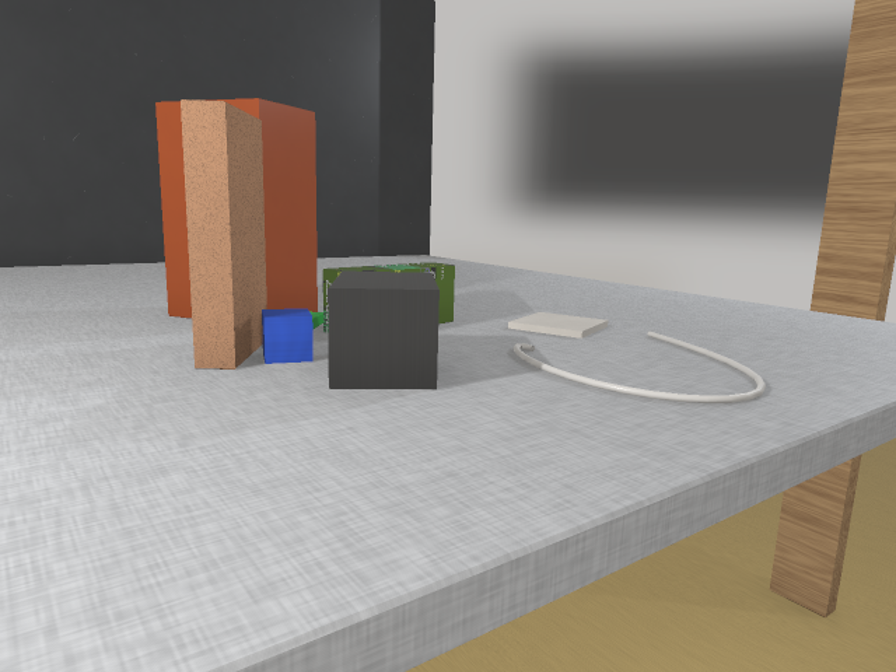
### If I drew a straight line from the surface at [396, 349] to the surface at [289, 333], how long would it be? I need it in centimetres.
about 11.0 centimeters

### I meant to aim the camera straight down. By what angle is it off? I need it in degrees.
about 78°

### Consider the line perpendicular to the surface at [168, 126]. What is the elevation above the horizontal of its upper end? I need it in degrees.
about 0°

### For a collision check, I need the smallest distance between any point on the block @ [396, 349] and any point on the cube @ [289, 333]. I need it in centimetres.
about 2.0 centimeters

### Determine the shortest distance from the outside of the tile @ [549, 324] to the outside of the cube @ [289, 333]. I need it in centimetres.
about 22.3 centimeters

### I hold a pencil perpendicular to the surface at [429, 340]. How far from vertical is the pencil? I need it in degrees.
about 90°

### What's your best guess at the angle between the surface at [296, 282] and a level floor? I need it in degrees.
about 90°

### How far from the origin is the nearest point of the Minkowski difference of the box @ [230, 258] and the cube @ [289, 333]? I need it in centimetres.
about 0.7 centimeters

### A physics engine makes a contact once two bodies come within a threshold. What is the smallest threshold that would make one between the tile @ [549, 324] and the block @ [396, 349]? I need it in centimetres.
about 14.9 centimeters

